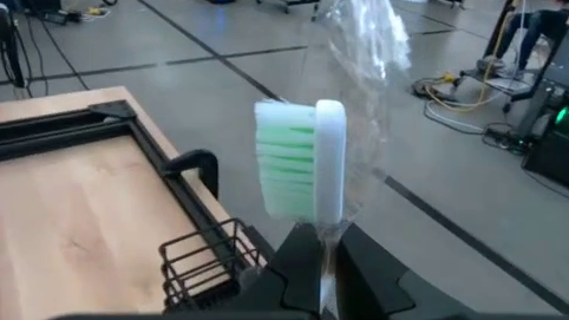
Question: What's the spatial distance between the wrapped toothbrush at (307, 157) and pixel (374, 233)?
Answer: ~171 centimetres

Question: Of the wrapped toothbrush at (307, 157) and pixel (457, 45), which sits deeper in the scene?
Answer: Pixel (457, 45)

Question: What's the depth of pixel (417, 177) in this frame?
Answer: ~213 centimetres

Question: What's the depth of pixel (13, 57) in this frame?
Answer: ~121 centimetres

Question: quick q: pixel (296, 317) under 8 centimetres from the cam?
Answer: Yep

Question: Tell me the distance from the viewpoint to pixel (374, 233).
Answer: ~172 centimetres

